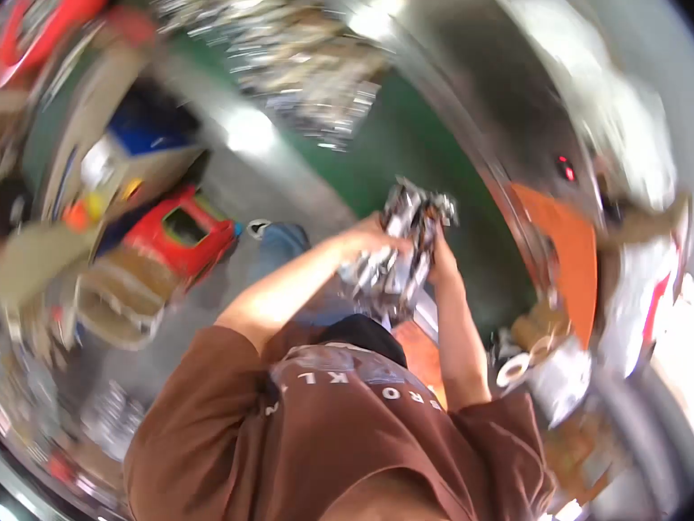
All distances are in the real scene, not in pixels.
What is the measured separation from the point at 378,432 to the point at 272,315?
0.730ft

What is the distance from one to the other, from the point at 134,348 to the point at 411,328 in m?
0.831

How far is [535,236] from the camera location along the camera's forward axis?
691mm

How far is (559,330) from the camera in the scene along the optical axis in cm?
70.3

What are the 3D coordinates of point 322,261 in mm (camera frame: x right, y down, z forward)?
(-37, 1, 424)

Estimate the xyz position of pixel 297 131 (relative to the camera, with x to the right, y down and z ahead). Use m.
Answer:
(-0.097, -0.260, 0.508)

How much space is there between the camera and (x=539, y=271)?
757 mm

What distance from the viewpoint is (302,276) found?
0.407 meters

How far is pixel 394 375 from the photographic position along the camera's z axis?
0.281 metres

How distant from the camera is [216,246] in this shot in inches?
40.45

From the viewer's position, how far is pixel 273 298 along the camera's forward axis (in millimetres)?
369

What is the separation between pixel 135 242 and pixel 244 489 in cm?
93.2

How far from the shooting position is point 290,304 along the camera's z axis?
37.7cm

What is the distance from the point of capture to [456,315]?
0.469 m

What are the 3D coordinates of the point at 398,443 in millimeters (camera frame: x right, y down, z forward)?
(40, 135, 169)
